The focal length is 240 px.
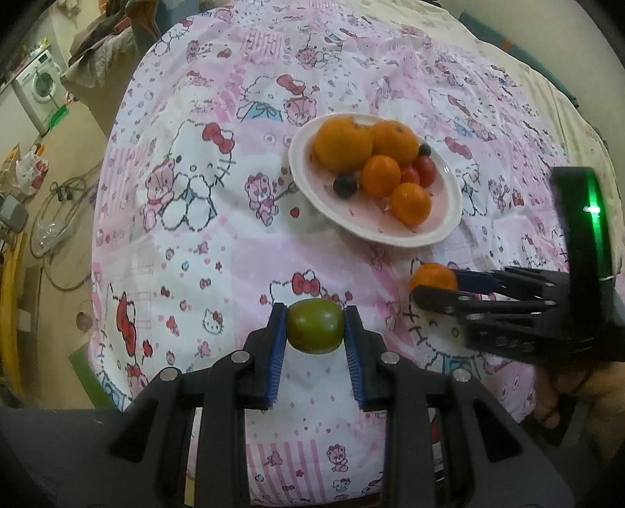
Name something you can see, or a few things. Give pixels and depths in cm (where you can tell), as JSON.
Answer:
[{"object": "green fruit", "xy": [315, 326], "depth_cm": 10.7}, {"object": "washing machine", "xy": [39, 84]}, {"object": "pink cartoon-print cloth", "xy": [203, 242], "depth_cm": 18.7}]

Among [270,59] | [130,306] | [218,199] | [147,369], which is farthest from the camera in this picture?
[270,59]

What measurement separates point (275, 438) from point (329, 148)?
25.5 centimetres

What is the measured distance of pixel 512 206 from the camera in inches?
10.65

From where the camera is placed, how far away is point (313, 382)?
0.161 meters

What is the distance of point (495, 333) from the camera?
0.328ft

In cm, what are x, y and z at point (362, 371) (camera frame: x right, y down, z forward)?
(1.6, 4.1, 7.3)

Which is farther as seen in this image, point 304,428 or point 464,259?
point 464,259

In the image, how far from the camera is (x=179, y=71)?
0.261 metres

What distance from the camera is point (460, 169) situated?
10.63 inches

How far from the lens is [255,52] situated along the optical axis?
0.318 metres

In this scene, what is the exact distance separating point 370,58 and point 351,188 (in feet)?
1.220

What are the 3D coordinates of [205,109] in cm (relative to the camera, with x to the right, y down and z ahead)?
(-13.1, -17.1, 23.3)

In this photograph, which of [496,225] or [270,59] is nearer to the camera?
[496,225]

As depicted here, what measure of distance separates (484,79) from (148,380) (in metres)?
0.935

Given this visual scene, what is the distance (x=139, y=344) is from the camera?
14.6 cm

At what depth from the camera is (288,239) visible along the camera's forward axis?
210mm

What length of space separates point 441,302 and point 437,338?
0.191ft
